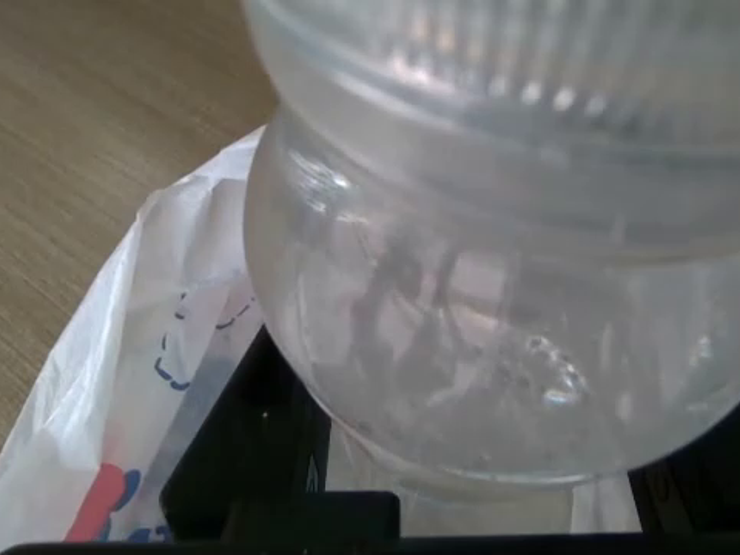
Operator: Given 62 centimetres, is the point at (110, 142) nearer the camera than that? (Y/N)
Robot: Y
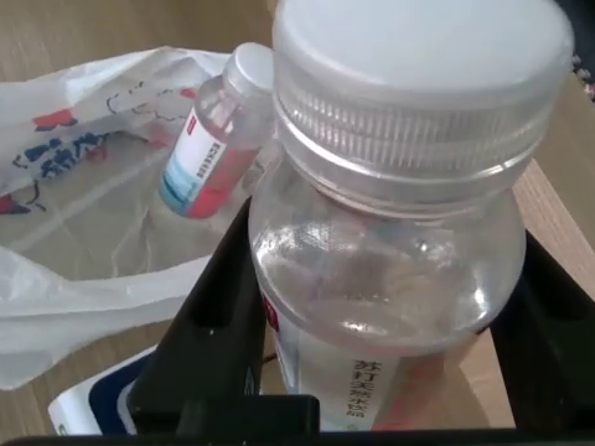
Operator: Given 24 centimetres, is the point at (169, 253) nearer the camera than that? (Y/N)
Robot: N
